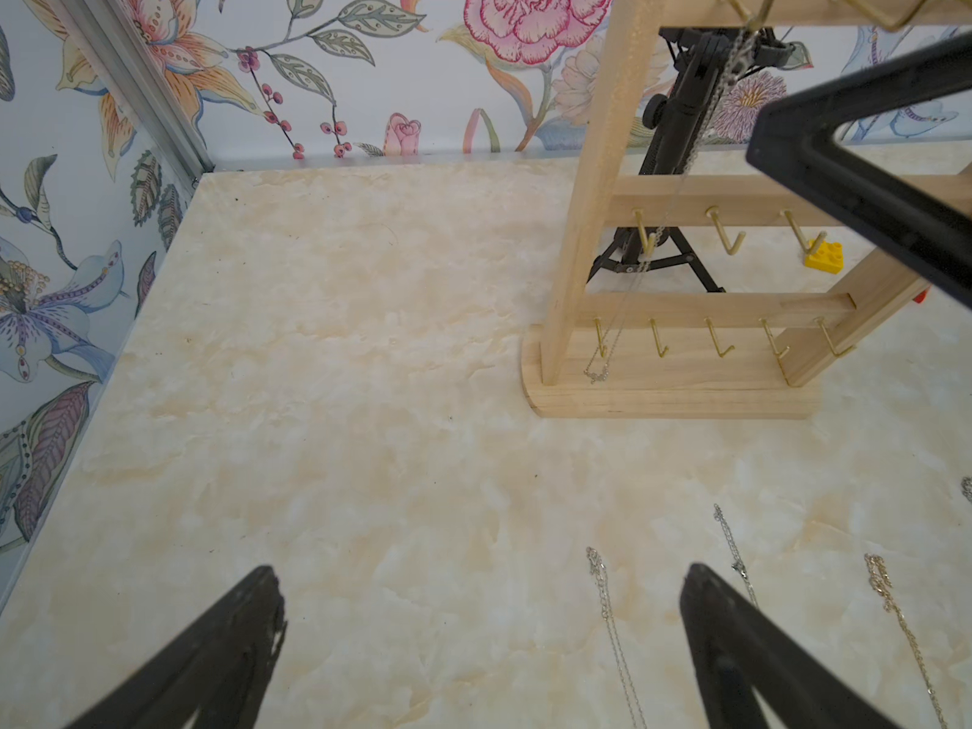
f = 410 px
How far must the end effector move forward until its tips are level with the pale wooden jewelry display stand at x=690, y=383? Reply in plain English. For the fingertips to be even with the pale wooden jewelry display stand at x=690, y=383, the arm must advance 0.239 metres.
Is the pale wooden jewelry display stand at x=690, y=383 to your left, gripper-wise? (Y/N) N.
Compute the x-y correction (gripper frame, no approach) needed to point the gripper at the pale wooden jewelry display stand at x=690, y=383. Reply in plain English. The sideways and vertical offset from the gripper's axis to the pale wooden jewelry display stand at x=690, y=383 is 0.176 metres right and 0.088 metres down.
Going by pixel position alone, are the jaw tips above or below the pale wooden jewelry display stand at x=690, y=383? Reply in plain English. In the photo, the jaw tips are below the pale wooden jewelry display stand at x=690, y=383.
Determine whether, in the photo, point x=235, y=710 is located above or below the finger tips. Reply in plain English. Point x=235, y=710 appears below the finger tips in the photo.
